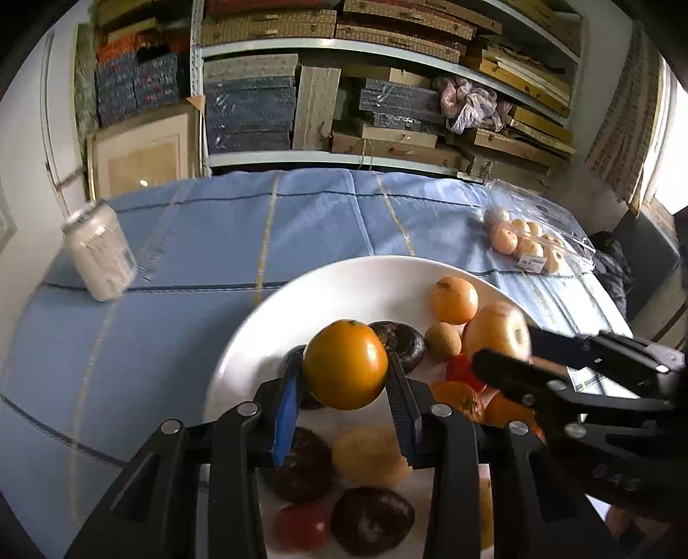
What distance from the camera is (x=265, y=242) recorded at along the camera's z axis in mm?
268

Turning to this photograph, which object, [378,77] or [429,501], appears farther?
[378,77]

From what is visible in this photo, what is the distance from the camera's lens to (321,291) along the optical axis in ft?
0.626

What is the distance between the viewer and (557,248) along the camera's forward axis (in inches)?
11.44

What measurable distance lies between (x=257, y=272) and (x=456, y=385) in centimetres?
19.2

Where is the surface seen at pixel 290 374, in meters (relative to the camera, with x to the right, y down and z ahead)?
(-0.022, 0.033, 0.101)

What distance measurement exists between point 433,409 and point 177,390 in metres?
0.169

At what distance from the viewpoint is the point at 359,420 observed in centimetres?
15.5

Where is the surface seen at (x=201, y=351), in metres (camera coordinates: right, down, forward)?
(-0.109, 0.044, 0.176)

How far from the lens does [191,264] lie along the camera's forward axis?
23.5 centimetres

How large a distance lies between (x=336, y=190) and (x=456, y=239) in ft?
0.587

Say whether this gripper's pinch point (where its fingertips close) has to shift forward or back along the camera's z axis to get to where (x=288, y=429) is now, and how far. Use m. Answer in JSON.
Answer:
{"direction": "back", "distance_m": 0.051}

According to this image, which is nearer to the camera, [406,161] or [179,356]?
[179,356]

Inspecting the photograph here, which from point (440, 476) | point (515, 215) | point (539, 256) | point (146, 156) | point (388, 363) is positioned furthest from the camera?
point (146, 156)

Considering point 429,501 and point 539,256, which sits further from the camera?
point 539,256

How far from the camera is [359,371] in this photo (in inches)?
3.91

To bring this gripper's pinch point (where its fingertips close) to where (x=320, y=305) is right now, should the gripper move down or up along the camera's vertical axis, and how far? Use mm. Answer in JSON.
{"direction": "up", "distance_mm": 26}

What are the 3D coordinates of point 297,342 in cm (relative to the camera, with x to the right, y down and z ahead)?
(-3.3, 3.4, 17.4)

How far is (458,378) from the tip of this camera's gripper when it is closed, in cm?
7.3

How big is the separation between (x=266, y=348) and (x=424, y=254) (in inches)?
7.89

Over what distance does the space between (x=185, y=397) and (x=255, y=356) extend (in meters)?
0.066

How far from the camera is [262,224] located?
289 millimetres

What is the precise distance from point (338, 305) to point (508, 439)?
151mm

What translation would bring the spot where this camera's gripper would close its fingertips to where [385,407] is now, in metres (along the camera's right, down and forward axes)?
(0.027, 0.041, 0.033)

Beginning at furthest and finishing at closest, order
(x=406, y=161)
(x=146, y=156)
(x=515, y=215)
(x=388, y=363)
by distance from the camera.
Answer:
(x=406, y=161) > (x=146, y=156) > (x=515, y=215) > (x=388, y=363)

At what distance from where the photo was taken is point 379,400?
6.54 inches

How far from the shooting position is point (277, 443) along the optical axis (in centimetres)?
6.9
